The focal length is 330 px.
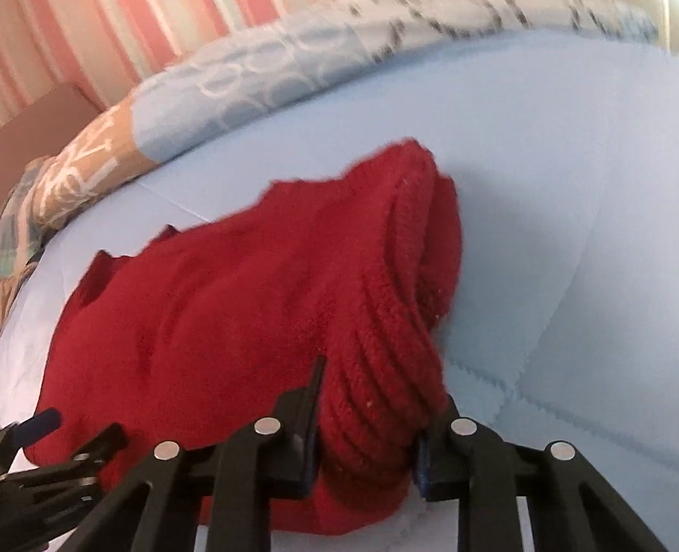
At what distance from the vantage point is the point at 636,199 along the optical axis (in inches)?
7.10

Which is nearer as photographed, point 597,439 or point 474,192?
point 597,439

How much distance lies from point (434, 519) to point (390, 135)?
35.0cm

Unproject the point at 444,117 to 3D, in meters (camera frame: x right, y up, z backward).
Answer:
(0.117, 0.182, -0.335)

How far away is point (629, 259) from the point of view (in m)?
0.16

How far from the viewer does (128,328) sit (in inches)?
8.78

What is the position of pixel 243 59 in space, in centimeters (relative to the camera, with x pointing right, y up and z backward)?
(-18.5, 40.0, -50.4)

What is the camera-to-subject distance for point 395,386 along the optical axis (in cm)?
7.7

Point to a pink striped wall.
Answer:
(119, 9)

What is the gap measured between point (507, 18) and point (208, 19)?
51.86 inches

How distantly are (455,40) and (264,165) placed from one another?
40.0cm

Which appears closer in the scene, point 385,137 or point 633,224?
point 633,224

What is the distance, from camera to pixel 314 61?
0.48 metres

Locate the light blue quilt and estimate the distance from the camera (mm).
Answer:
(629, 262), 156 mm

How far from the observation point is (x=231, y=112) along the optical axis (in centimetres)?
53.7

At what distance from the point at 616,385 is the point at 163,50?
1.84 metres

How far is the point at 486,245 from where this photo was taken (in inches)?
8.22

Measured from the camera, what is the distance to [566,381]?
13.5 centimetres

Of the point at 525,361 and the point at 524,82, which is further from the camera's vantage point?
the point at 524,82
